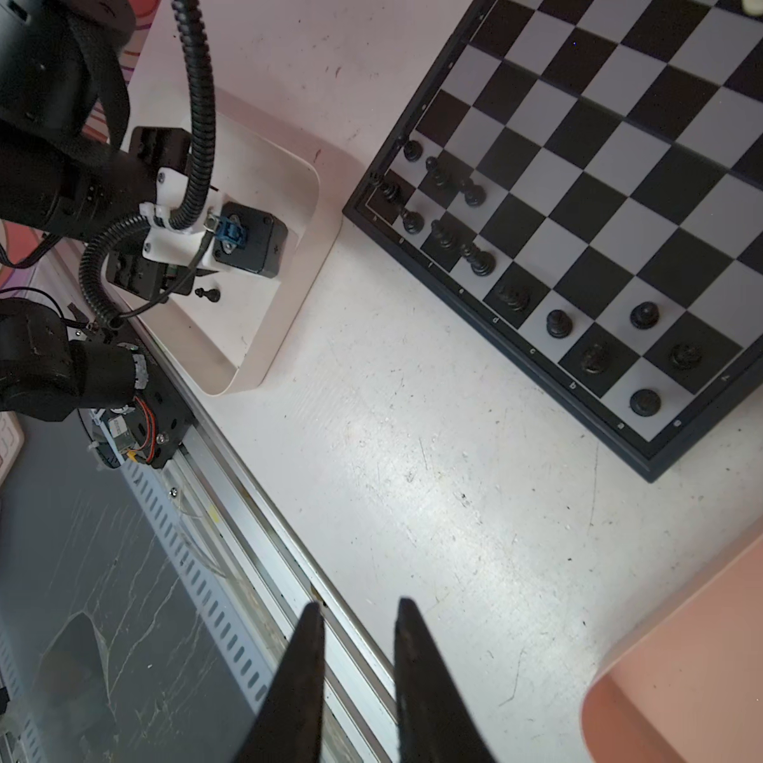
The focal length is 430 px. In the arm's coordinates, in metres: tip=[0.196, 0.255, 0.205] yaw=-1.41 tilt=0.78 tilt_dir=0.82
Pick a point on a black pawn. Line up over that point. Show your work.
Black pawn: at (645, 401)
Where the gripper would land: (517, 502)
Offset right in the image ≈ 0.067 m
Offset up in the image ≈ 0.053 m
Image right, in the arm's axes = (cos(yaw), sin(yaw)) = (cos(-1.41), sin(-1.41)) = (0.160, -0.987)
Image up, in the arm's axes = (-sin(yaw), cos(yaw)) = (0.987, 0.160)
Move = offset right * image right + offset up * image up = 0.067 * (0.160, -0.987) + 0.053 * (0.987, 0.160) = (0.063, -0.058) m
Target = tip + move = (0.196, 0.255) + (0.063, -0.058) = (0.259, 0.197) m
Distance to move = sqrt(0.063^2 + (-0.058)^2) = 0.086 m
Lined up before the move (within 0.02 m)? 0.086 >= 0.02, so no
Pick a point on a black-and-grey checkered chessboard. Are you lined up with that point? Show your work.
Black-and-grey checkered chessboard: at (713, 168)
Where the gripper would land: (517, 502)
Offset right in the image ≈ 0.101 m
Offset up in the image ≈ 0.156 m
Image right, in the arm's axes = (cos(yaw), sin(yaw)) = (cos(-1.41), sin(-1.41)) = (0.160, -0.987)
Image up, in the arm's axes = (-sin(yaw), cos(yaw)) = (0.987, 0.160)
Move = offset right * image right + offset up * image up = 0.101 * (0.160, -0.987) + 0.156 * (0.987, 0.160) = (0.170, -0.075) m
Target = tip + move = (0.196, 0.255) + (0.170, -0.075) = (0.366, 0.180) m
Distance to move = sqrt(0.170^2 + (-0.075)^2) = 0.186 m
Lined up (within 0.02 m)? 0.186 >= 0.02, so no
